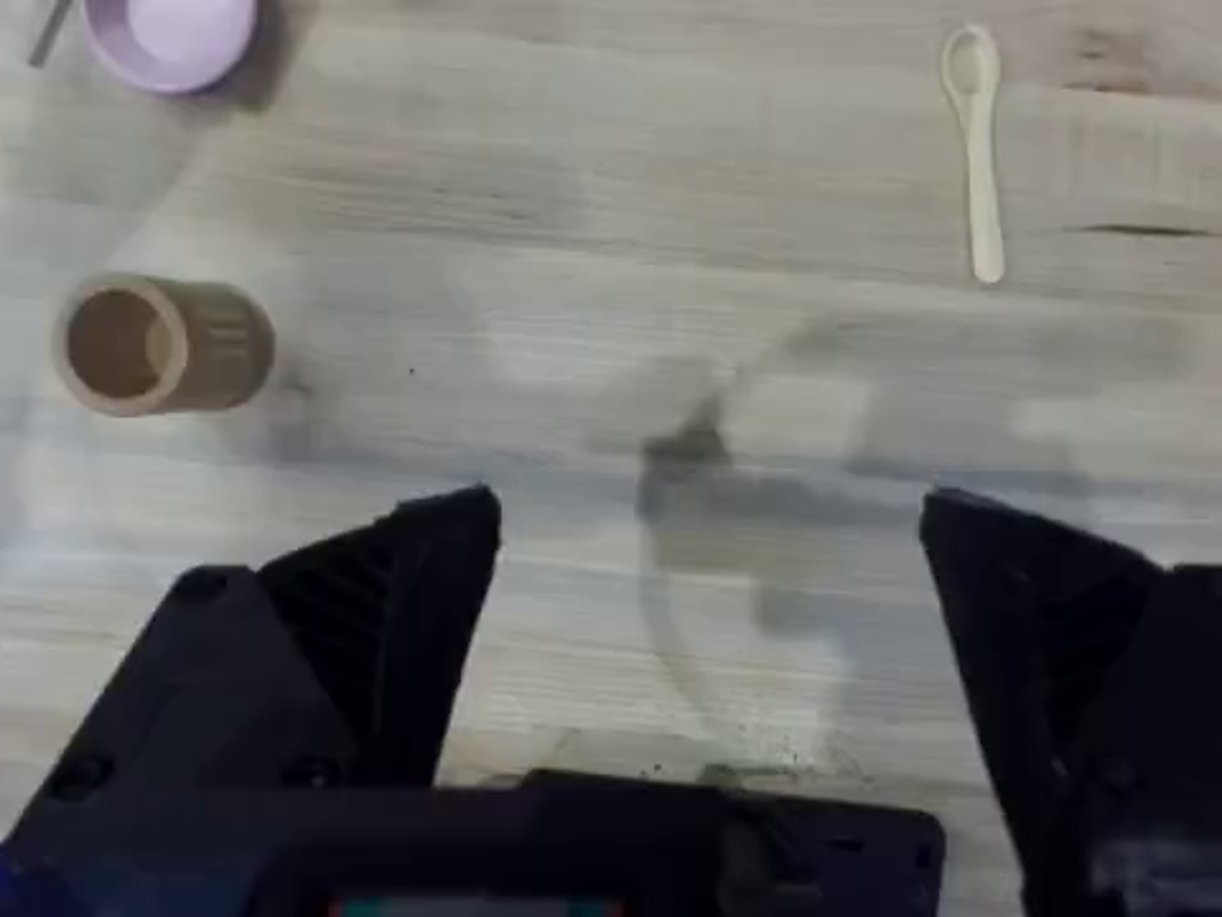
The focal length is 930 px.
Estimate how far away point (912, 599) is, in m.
0.432
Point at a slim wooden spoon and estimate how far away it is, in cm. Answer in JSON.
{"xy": [968, 67], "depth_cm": 40.8}
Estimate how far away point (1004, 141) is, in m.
0.411
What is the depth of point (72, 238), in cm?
43.0
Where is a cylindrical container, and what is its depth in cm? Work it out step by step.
Location: (131, 314)
Opposite edges: (164, 278), (164, 411)
Size in the image = 411 − 278 = 133 px
Physical size ≈ 5.4 cm
Distance from the camera = focal length × physical size ÷ size in the image = 930 × 5.4 ÷ 133 = 37.8 cm
